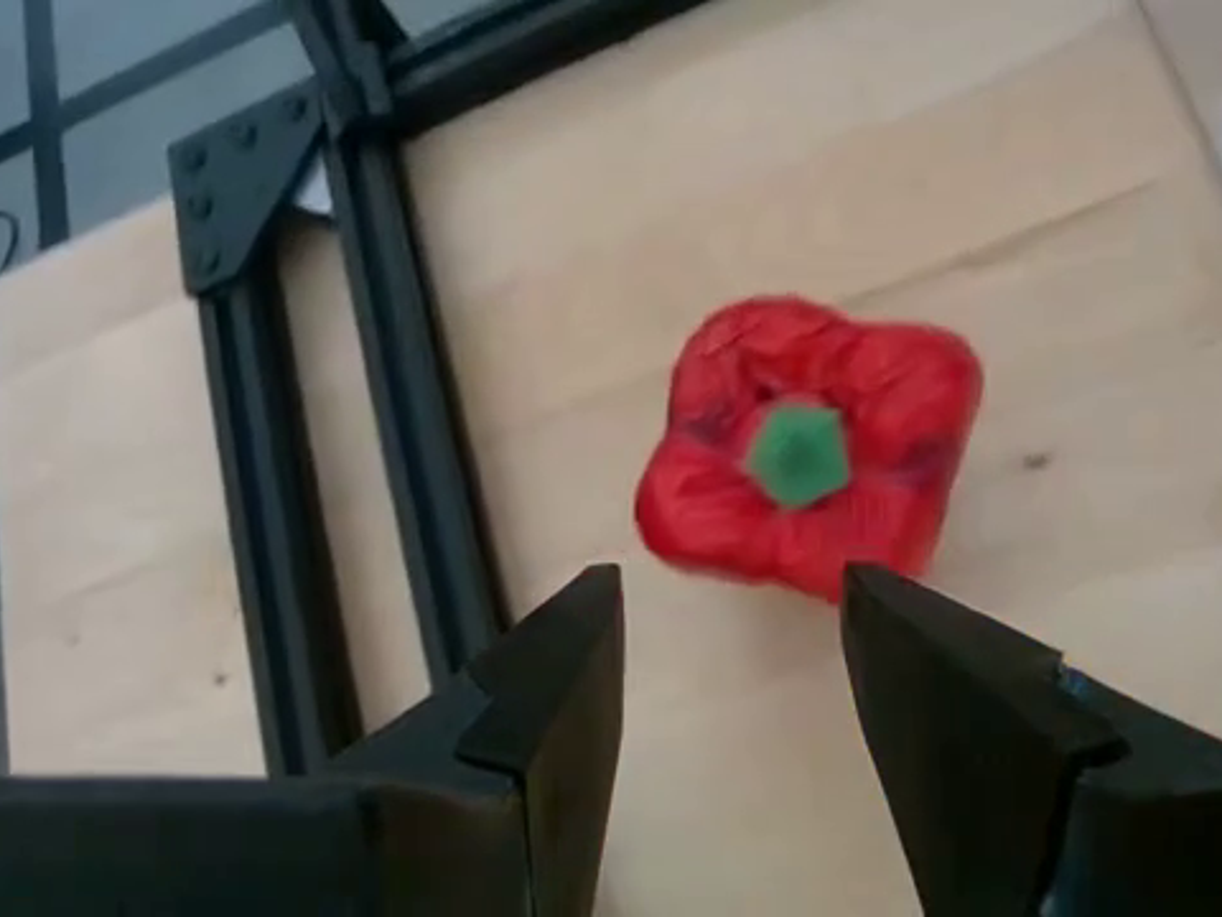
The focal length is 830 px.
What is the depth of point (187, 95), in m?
1.542
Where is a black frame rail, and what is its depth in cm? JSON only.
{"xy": [398, 85], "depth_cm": 27.3}
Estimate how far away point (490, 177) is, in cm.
27.6
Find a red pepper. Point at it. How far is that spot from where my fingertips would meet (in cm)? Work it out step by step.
Where the fingertips would meet: pixel (726, 610), depth ≈ 11.0 cm
Red pepper: pixel (823, 406), depth ≈ 16.3 cm
Forward = object depth − fingertip depth = 16.3 − 11.0 = 5.3 cm
Right of the fingertips ≈ 2.4 cm
Down from the fingertips ≈ -3.1 cm
Total distance = √(forward² + right² + down²) = √(5.3² + 2.4² + (-3.1)²) = 6.6 cm
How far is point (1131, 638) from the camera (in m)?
0.200
